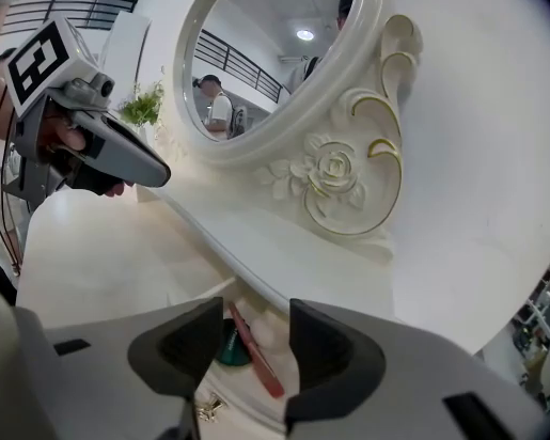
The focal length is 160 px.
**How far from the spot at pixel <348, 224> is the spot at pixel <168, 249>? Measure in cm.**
29.5 cm.

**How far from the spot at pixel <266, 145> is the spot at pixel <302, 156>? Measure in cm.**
5.7 cm.

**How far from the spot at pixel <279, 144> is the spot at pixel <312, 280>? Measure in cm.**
18.5 cm.

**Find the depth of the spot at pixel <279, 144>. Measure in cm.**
22.3 cm.

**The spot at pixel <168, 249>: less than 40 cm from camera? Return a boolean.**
True

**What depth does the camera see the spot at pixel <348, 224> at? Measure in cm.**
20.5 cm.

